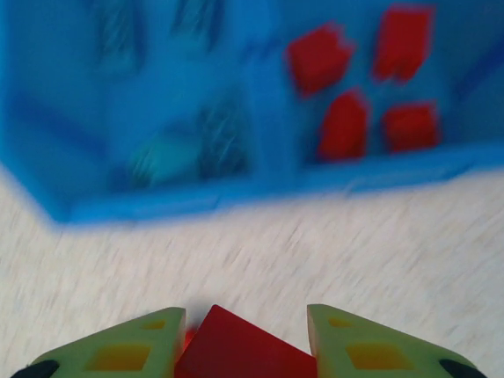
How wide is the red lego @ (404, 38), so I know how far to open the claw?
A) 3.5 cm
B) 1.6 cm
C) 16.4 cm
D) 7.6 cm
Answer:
A
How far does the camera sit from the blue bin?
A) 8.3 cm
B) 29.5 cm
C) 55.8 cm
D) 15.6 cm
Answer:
B
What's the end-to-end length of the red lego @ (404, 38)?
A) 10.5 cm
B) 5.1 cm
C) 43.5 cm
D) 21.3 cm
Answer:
B
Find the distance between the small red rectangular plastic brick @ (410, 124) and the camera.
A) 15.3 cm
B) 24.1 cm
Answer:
B
